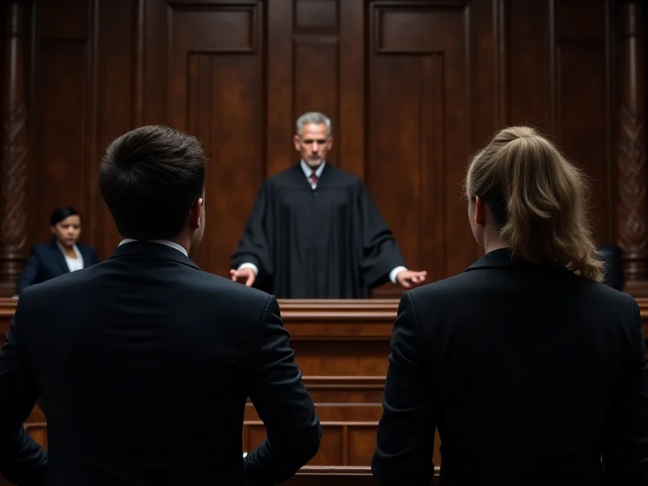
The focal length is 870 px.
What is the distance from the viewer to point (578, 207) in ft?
4.82

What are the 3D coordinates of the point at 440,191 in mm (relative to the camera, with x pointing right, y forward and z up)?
(912, 6783, 401)

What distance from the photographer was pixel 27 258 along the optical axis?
6548 millimetres

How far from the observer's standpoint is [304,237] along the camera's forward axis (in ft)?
18.5

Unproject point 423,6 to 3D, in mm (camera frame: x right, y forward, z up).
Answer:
(782, 6830, 1865)

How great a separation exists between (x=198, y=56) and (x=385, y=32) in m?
1.49

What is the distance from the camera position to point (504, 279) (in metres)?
1.47

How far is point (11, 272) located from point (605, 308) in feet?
18.6

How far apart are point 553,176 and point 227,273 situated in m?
5.41

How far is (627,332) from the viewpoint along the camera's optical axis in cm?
146

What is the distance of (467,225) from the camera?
676cm

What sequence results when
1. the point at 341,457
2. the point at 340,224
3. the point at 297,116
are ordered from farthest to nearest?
the point at 297,116
the point at 340,224
the point at 341,457

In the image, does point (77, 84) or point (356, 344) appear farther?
point (77, 84)

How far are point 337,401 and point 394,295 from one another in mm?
3298

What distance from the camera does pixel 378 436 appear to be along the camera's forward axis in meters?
1.48

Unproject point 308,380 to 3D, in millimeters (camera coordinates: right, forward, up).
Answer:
(-63, 3479, -551)

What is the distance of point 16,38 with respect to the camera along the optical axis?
21.4 feet

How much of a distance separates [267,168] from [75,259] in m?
1.58

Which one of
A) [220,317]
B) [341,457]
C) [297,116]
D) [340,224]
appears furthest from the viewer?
[297,116]

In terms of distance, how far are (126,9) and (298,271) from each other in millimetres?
2705

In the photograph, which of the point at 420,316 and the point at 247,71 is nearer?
the point at 420,316

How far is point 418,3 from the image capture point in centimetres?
681

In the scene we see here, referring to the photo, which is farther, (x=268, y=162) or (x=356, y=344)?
(x=268, y=162)
